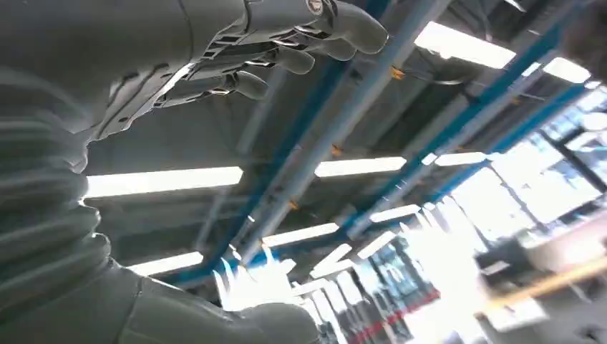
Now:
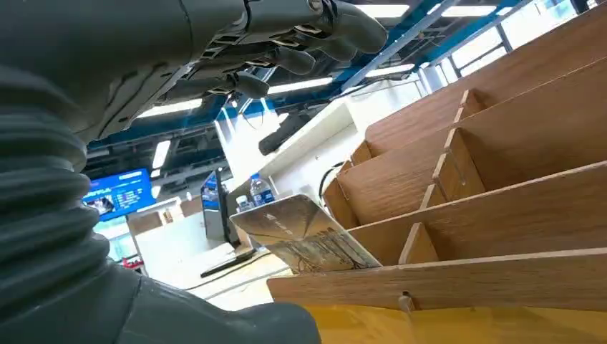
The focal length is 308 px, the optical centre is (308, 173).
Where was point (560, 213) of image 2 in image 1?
out of view
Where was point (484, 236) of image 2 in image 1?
out of view
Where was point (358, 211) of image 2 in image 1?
out of view
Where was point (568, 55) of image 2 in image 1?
out of view
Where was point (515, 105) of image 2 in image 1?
out of view
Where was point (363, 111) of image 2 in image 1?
out of view
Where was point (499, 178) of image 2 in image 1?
out of view
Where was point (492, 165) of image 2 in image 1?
out of view
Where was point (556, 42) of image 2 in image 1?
out of view
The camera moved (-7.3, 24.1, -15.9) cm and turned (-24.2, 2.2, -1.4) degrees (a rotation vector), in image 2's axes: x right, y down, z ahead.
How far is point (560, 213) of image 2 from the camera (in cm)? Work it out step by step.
In image 1: out of view, so can't triangulate
Estimated depth: about 9.7 cm
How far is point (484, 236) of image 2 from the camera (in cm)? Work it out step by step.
In image 1: out of view, so can't triangulate
Estimated depth: about 11.5 cm
